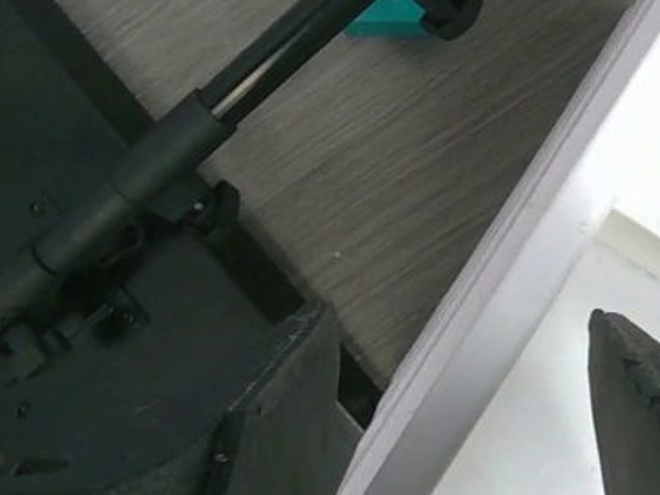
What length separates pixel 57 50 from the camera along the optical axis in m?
0.376

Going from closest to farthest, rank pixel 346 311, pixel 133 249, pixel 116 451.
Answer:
pixel 116 451, pixel 133 249, pixel 346 311

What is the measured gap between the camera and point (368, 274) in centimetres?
38.7

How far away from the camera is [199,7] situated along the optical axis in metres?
0.399

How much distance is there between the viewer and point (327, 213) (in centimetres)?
39.0

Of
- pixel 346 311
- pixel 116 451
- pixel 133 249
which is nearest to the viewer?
pixel 116 451

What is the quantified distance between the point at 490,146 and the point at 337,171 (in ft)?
0.254

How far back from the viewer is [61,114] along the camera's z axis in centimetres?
37.2

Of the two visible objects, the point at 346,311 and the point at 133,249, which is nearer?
the point at 133,249

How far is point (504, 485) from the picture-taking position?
19.0cm

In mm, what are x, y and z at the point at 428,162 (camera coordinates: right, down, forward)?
(50, -43, 382)

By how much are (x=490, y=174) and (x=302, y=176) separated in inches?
3.70

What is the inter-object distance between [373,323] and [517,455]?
0.199m

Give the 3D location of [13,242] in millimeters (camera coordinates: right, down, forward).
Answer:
(-140, -3, 379)

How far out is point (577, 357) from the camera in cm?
18.7

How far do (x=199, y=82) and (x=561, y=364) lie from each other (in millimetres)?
268

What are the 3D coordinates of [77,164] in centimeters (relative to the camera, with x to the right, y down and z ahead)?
(-11.1, -3.8, 37.2)

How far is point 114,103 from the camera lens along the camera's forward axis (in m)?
0.381

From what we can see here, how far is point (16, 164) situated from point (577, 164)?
1.027 feet

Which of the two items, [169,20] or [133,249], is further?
[169,20]

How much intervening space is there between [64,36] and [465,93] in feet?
0.633

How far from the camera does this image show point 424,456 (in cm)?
12.2

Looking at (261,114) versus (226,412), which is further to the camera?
(261,114)
